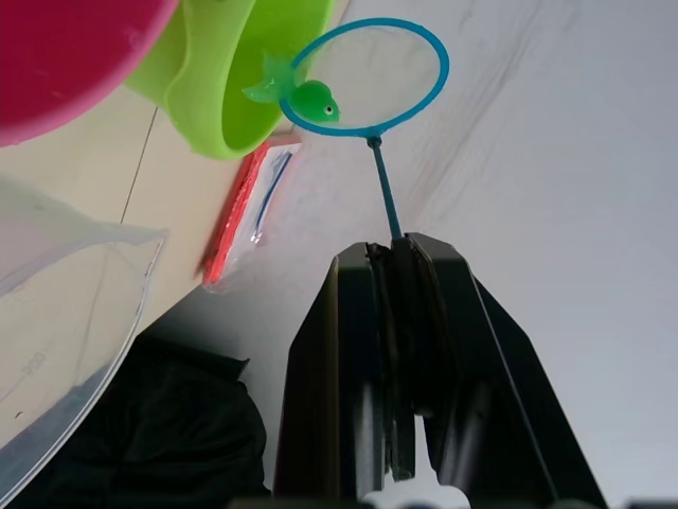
The distance from the camera to the green fish at (x=306, y=100) is 158mm.
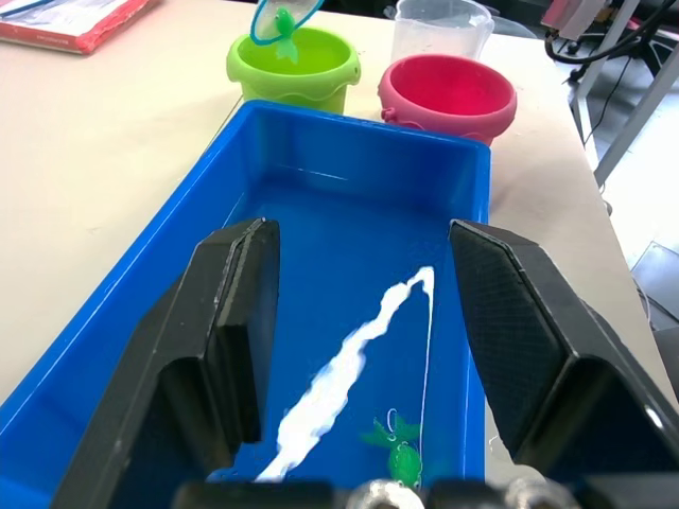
The distance from the camera to the point at (x=212, y=410) is 61mm.
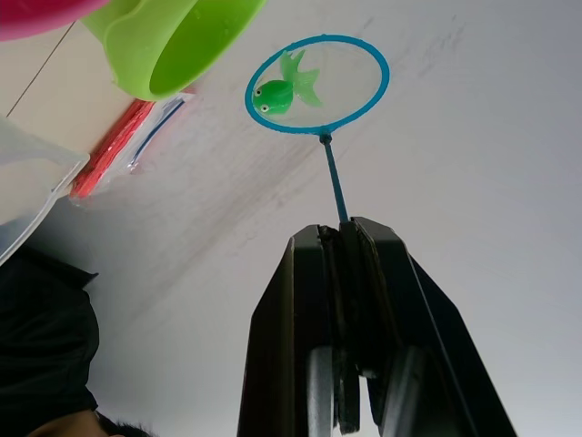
The distance from the camera to the green toy fish at (x=284, y=88) is 169mm.
